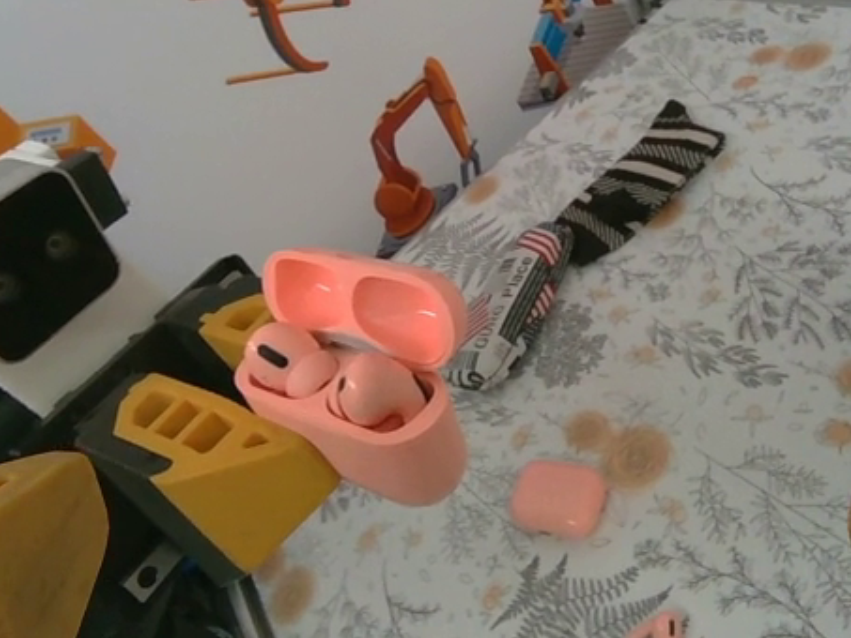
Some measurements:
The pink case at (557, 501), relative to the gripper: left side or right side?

Looks like right.

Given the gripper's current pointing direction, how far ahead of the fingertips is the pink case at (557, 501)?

Around 25.9 cm forward.

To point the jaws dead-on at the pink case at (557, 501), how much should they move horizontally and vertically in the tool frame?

It's 5.0 cm right and 28.1 cm down.

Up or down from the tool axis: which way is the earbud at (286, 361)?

Go down.

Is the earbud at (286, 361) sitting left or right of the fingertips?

From what I can see, left.

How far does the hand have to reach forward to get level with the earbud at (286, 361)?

Around 6.9 cm to go.

